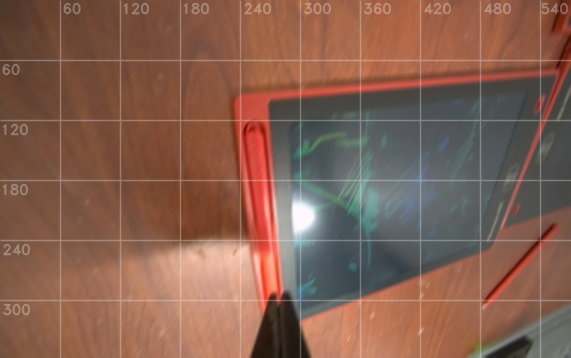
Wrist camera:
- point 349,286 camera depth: 15 centimeters
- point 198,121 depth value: 9 centimeters
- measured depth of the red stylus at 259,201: 10 centimeters
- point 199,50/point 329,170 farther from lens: point 329,170
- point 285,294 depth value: 9 centimeters
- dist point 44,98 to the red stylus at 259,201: 9 centimeters
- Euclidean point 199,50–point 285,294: 10 centimeters
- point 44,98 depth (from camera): 7 centimeters
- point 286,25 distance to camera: 8 centimeters
